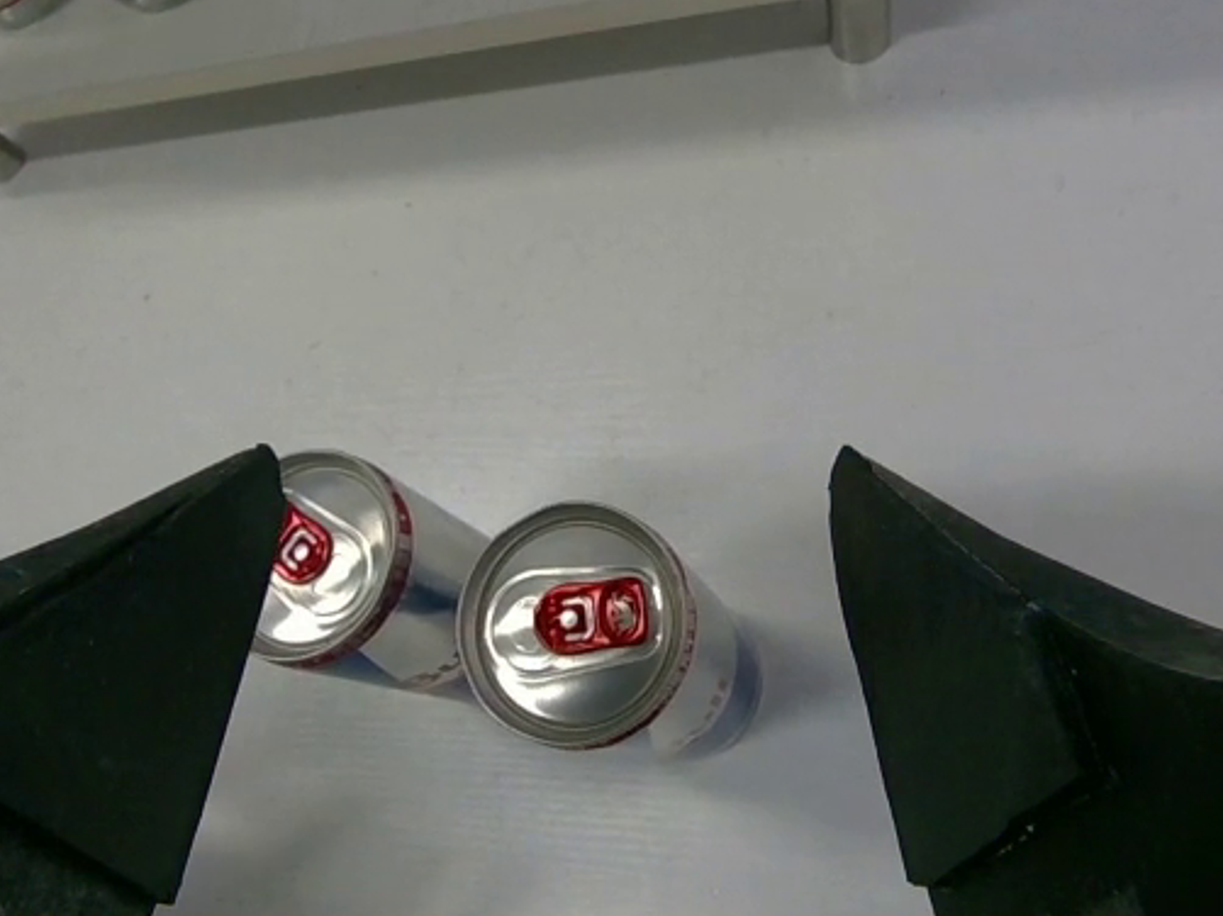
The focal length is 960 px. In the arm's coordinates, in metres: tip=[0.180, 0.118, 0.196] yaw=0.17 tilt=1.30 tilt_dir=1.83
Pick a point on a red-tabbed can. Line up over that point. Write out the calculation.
Red-tabbed can: pixel (373, 566)
Spot straight below the gripper: (654, 565)
Error right in the image ~ -0.066 m
Error up in the image ~ 0.002 m
Image right, in the arm's axes = (cos(yaw), sin(yaw)) = (cos(0.17), sin(0.17)) = (0.986, 0.169)
Image up, in the arm's axes = (-sin(yaw), cos(yaw)) = (-0.169, 0.986)
Move = error right * image right + error up * image up = -0.066 * (0.986, 0.169) + 0.002 * (-0.169, 0.986) = (-0.065, -0.009) m
Target = tip + move = (0.180, 0.118) + (-0.065, -0.009) = (0.115, 0.109) m
Distance to move = sqrt((-0.065)**2 + (-0.009)**2) = 0.066 m
Lined up before moving (within 0.02 m)? 0.066 >= 0.02, so no
